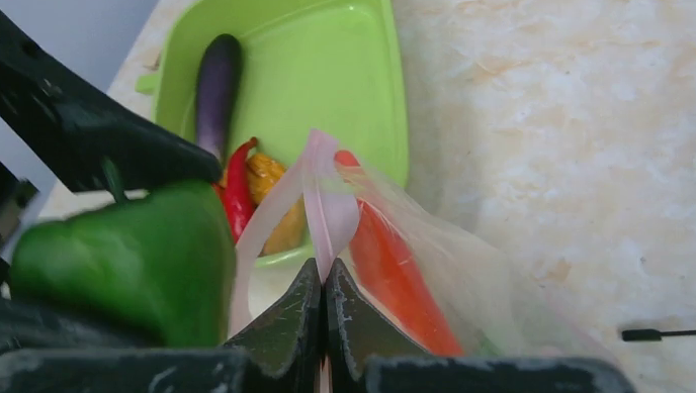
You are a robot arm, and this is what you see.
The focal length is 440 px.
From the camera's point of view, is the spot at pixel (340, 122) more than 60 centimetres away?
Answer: No.
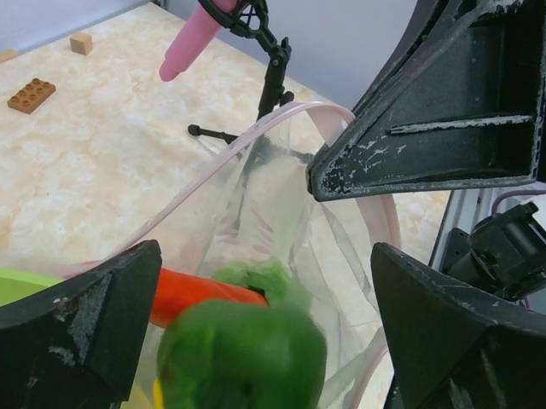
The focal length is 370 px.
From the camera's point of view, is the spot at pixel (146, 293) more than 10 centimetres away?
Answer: Yes.
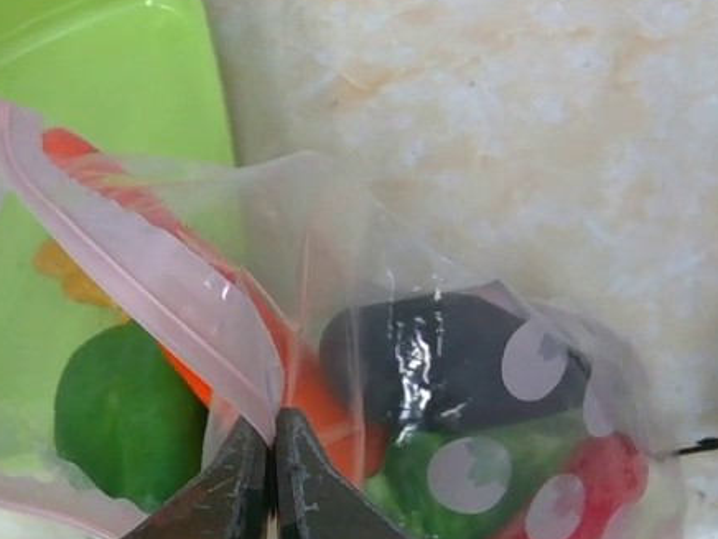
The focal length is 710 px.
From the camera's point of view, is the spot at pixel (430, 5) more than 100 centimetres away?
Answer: No.
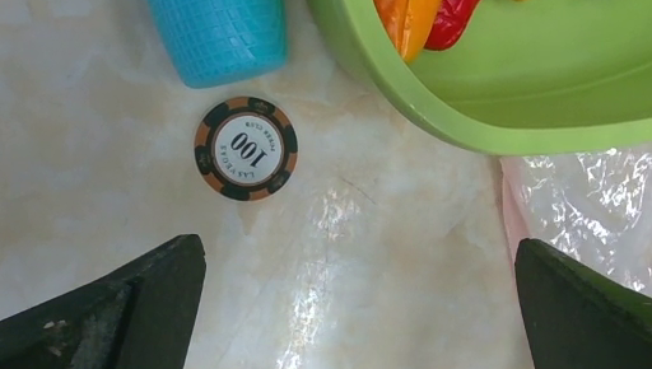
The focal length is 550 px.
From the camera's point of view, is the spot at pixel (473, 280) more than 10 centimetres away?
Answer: Yes.
